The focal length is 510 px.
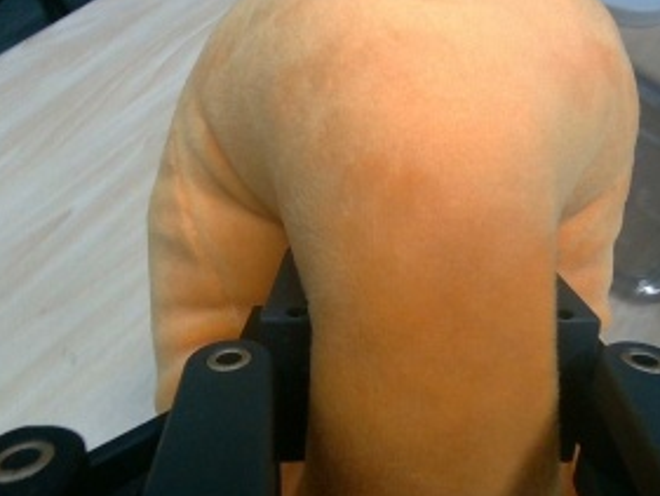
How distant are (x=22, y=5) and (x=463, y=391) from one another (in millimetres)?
2085

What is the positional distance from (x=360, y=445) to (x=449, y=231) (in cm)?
3.2

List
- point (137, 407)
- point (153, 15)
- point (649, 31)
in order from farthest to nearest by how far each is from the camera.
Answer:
point (153, 15) > point (649, 31) > point (137, 407)

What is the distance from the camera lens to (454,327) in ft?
0.222

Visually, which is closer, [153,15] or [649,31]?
[649,31]

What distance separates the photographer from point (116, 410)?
0.858 feet

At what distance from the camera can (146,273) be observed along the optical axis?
12.07 inches

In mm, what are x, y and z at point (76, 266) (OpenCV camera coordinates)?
(-153, 12, 315)

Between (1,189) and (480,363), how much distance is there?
15.12 inches

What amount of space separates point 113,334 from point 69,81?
24.3 cm

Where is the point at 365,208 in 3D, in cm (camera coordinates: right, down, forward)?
(0.5, -0.5, 7.0)

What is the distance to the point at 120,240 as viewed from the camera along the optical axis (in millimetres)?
322

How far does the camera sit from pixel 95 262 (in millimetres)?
315

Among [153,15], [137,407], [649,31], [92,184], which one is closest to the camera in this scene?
[137,407]

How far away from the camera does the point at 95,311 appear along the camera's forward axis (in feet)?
0.971

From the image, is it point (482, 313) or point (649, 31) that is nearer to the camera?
point (482, 313)

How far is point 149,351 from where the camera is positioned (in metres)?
0.278

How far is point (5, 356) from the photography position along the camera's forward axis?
0.286m

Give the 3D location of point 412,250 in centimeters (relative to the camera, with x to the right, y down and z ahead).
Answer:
(1.1, 0.0, 6.8)

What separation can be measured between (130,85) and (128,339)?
222 millimetres

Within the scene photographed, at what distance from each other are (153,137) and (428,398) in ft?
1.145

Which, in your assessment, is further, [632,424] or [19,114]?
[19,114]

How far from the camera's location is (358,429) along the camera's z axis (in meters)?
0.070
